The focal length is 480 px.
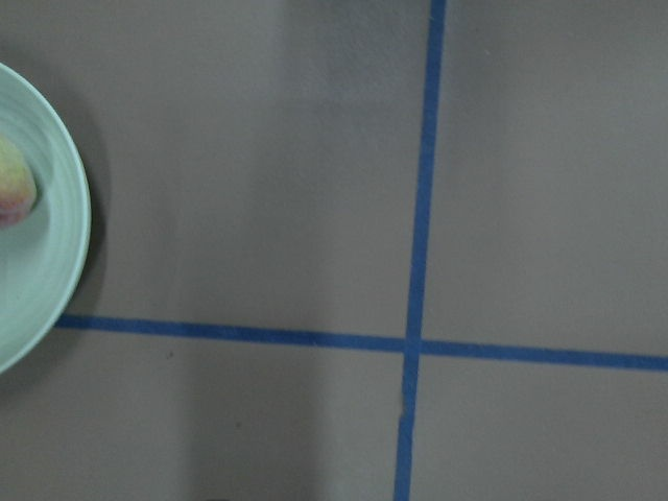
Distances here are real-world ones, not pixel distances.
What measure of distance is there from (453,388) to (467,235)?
101 millimetres

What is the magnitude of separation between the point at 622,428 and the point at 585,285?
0.313 ft

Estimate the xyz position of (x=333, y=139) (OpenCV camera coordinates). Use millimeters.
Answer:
(-1, -74, 325)

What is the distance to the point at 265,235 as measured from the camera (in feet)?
1.066

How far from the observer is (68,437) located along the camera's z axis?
1.069 feet

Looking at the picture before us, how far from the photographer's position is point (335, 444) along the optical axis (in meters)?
0.319

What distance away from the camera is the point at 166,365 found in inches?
12.79

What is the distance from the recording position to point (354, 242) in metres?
0.322

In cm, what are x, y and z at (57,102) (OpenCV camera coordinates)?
(-19.2, -10.1, 33.3)

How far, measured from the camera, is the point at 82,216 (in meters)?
0.301

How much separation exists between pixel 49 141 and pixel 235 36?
14.2 cm

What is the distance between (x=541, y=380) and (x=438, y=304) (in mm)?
82

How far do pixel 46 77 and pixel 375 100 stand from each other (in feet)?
0.749

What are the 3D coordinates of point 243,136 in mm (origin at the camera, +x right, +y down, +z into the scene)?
(-62, -77, 328)

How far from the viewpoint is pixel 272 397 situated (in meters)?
0.321

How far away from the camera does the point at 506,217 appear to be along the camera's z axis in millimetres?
319

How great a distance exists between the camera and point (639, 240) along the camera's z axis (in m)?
0.315

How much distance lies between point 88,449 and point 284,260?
184mm
